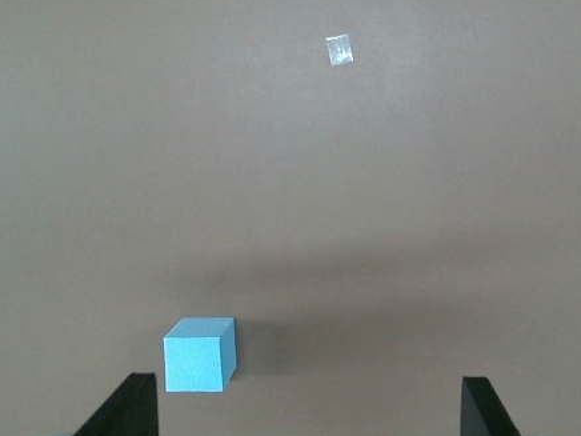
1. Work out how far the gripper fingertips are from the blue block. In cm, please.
40.1
